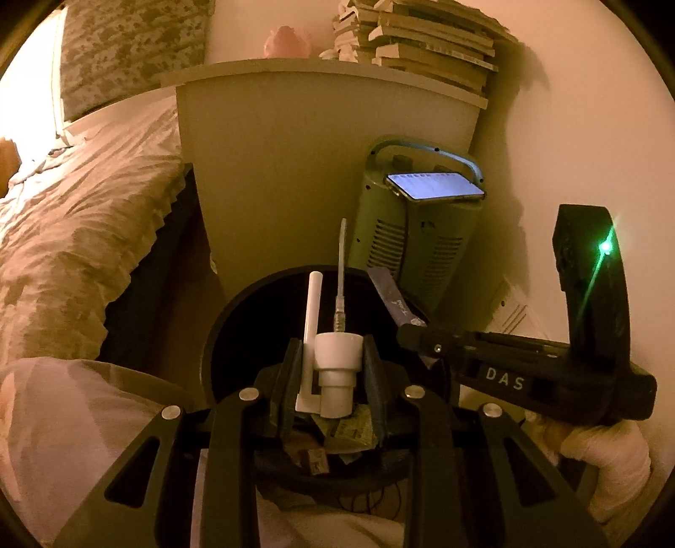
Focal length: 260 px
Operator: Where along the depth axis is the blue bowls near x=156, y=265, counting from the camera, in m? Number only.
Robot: Not in this picture.
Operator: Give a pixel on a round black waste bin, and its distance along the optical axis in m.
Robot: x=220, y=337, 0.257 meters
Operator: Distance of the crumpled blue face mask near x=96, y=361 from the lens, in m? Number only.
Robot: Not in this picture.
